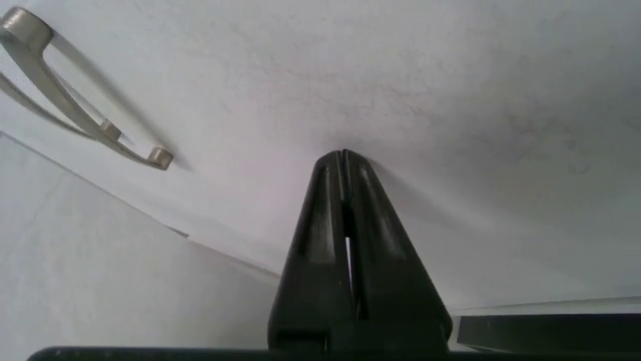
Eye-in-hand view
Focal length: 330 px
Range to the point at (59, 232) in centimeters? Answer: 97.6
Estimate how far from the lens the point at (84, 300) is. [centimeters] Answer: 89.7
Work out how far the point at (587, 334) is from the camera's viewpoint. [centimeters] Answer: 40.1
